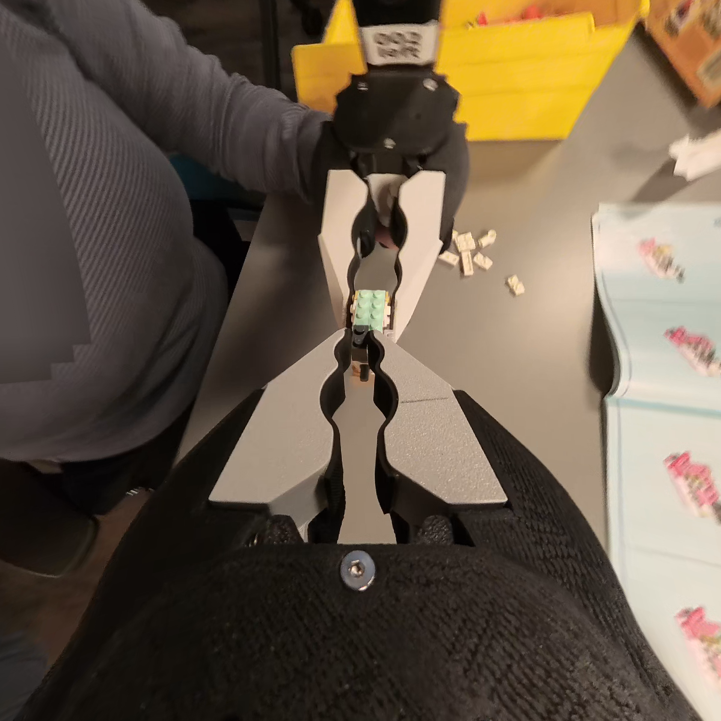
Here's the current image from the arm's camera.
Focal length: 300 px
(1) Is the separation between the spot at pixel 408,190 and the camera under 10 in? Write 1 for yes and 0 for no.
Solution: 1
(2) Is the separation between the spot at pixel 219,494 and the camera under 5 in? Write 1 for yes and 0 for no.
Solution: 1
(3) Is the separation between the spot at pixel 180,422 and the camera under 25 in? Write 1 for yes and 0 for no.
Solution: 1
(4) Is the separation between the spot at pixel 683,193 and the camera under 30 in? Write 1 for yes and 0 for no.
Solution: 1
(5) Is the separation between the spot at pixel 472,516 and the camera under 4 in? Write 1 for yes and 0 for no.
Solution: 1
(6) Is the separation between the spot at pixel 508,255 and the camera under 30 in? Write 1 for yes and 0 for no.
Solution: 1
